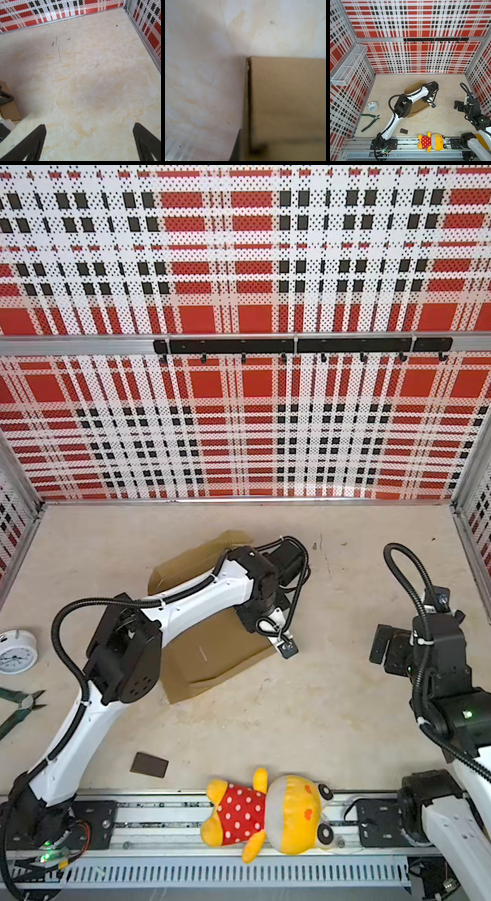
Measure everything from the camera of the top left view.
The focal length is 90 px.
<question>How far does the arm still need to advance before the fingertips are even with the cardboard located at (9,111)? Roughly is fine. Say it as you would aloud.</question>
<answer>one hundred thirty-one millimetres</answer>
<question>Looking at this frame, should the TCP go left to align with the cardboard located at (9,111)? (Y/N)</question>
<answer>Y</answer>
